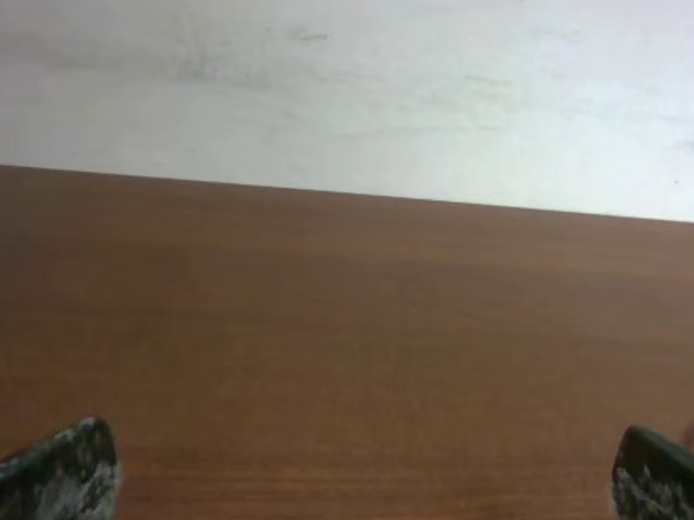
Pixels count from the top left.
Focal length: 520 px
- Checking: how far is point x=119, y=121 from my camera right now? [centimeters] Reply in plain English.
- Approximately 59.2 centimeters.
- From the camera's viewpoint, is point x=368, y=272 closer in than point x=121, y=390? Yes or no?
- No
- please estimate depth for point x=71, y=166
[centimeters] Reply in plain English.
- It's about 62.1 centimeters away.
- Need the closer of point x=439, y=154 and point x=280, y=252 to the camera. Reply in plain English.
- Point x=280, y=252 is the nearer one.
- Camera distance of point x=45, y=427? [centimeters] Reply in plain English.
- Roughly 29.9 centimeters from the viewpoint.
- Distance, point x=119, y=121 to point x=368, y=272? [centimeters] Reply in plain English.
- They're about 34.0 centimeters apart.
